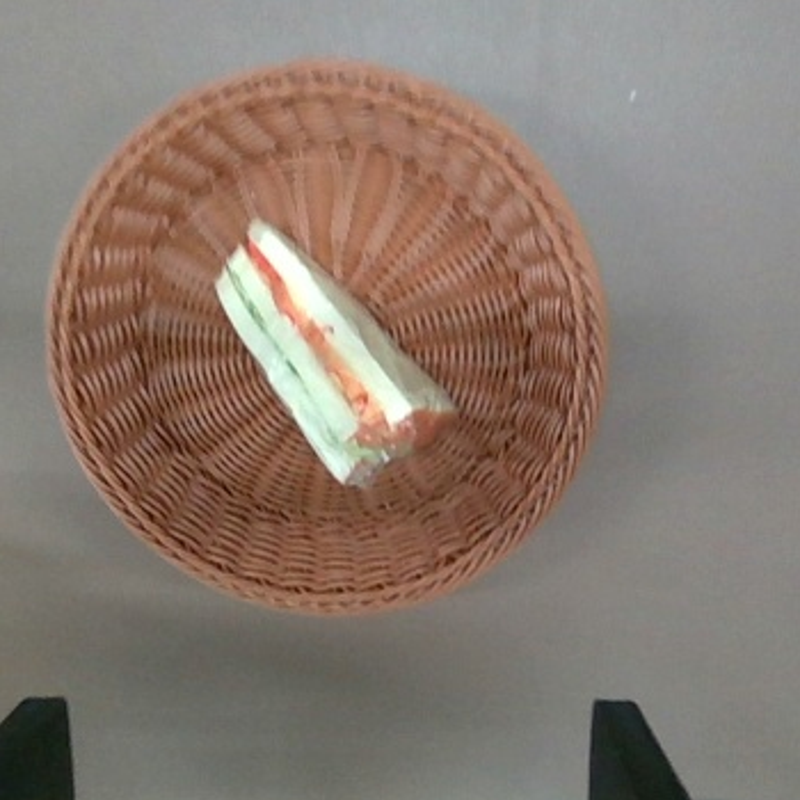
- Please work out how wide the basket is. In m, please.
- 0.291 meters
- Tell me how far into the scene the sandwich sits, measured from the camera. In m, please.
- 0.420 meters
- Find the depth of the basket. In m, please.
- 0.501 meters
